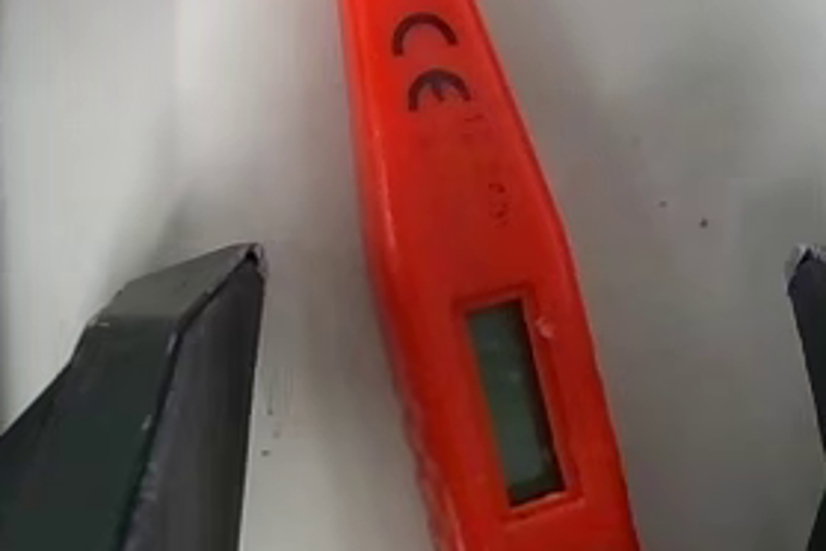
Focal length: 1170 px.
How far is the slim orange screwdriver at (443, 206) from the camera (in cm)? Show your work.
Real size ≈ 1.6 cm
Opposite edges: (364, 226), (543, 183)
Size in pixels = √((543 - 364)² + (226 - 183)²) = 184 px
Depth = focal length · real size / size in pixels = 1170 · 1.6 / 184 = 10.2 cm
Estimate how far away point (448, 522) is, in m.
0.098
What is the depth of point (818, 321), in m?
0.103
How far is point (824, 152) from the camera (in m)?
0.114
